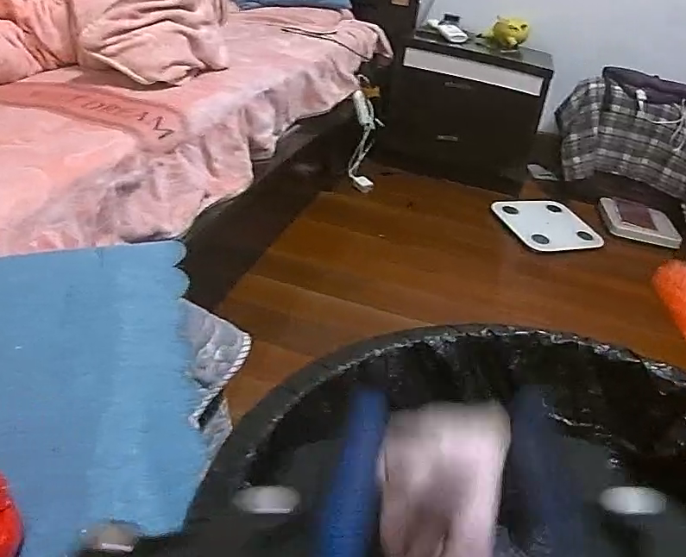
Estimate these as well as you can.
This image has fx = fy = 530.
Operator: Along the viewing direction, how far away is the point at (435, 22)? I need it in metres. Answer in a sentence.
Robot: Looking through the camera, the point at (435, 22) is about 1.727 metres away.
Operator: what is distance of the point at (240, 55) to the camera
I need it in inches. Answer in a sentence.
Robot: Seen from the camera, the point at (240, 55) lies at a depth of 48.3 inches.
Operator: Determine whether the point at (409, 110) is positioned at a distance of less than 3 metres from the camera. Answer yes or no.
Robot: Yes
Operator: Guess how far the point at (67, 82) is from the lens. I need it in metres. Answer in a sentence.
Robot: In camera coordinates, the point at (67, 82) has a depth of 0.945 metres.
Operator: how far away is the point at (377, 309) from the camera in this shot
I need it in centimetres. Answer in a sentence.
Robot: Along the camera's viewing axis, the point at (377, 309) is 120.4 centimetres out.
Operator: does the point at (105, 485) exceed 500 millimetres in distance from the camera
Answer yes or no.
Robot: No
